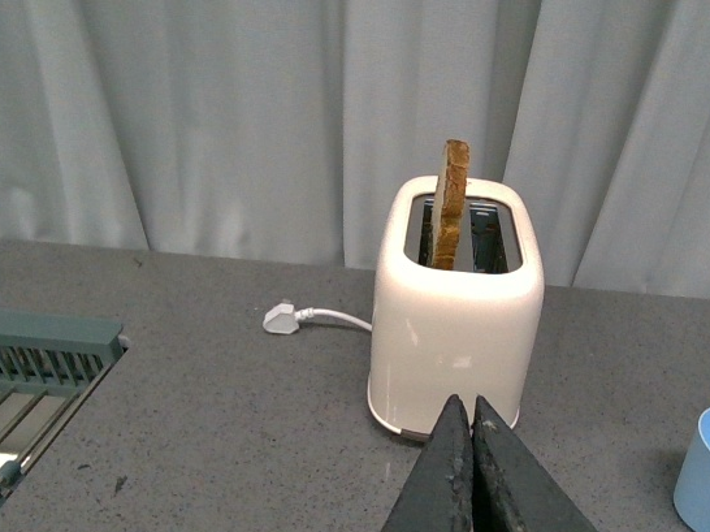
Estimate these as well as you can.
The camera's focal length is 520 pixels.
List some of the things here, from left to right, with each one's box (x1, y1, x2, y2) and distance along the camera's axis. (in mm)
white toaster: [367, 176, 545, 438], 372 mm
bread slice: [432, 139, 469, 271], 353 mm

